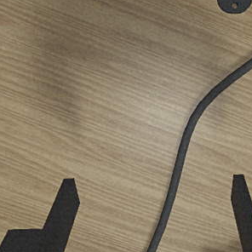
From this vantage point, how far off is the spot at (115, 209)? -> about 205 millimetres
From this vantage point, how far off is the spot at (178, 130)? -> about 198 millimetres
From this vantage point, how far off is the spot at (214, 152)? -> about 196 millimetres
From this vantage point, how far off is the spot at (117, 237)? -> about 206 millimetres
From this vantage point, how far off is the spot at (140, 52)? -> about 199 millimetres
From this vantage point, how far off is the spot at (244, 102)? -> about 193 millimetres
